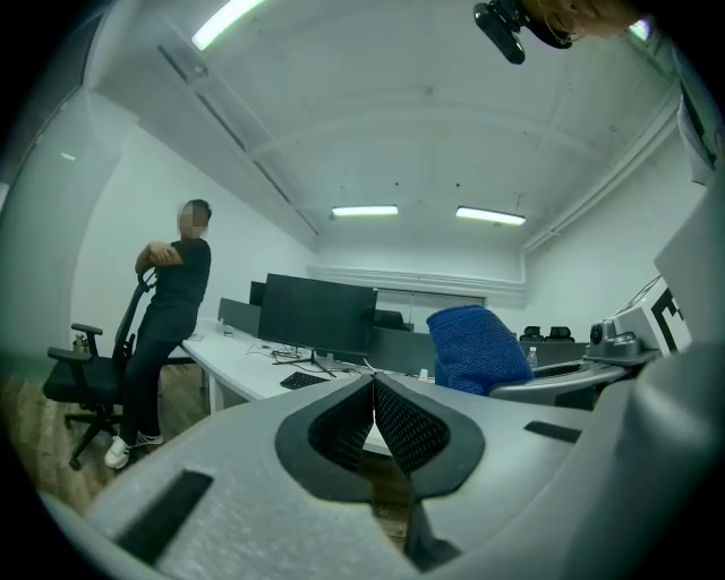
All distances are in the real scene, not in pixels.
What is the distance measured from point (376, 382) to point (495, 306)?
14.447ft

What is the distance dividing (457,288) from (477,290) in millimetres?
447

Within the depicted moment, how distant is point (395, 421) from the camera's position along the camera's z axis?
0.255 ft

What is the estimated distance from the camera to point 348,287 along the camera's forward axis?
2.857ft

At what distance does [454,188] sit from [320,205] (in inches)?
108.51

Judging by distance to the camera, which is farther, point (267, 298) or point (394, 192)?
point (394, 192)

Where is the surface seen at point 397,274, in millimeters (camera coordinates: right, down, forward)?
(618, -324, 3747)

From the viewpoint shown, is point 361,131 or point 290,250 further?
point 290,250

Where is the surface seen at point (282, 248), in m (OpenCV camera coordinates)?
(-1.850, -0.873, 3.392)

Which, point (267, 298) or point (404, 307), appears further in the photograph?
point (404, 307)

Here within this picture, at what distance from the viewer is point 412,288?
383.9 cm

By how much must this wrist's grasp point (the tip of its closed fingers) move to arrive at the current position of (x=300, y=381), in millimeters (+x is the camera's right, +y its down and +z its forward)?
(-274, 306, 486)

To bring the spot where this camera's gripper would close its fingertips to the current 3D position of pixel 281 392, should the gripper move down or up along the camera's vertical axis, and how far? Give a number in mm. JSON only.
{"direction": "down", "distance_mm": 306}

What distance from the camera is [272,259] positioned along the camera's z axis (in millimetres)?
3131

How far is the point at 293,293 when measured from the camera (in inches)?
33.64

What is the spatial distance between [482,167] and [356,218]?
285.2cm

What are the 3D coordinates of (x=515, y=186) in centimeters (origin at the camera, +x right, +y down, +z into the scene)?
(247.5, -174.1, 209.8)

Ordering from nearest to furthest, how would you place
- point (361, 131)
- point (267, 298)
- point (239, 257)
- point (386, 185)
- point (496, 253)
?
point (267, 298) → point (361, 131) → point (239, 257) → point (386, 185) → point (496, 253)

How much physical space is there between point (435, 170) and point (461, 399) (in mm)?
3204

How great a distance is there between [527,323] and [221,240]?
6094 mm

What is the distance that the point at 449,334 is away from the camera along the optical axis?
0.128m

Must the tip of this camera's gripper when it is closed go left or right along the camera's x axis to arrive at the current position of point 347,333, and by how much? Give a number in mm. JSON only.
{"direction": "left", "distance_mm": 118}

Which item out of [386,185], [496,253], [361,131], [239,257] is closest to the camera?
[361,131]

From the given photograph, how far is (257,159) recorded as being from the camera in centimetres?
235.2

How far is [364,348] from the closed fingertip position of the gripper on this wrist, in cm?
77.1

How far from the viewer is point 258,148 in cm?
203.7

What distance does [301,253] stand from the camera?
4.097 meters
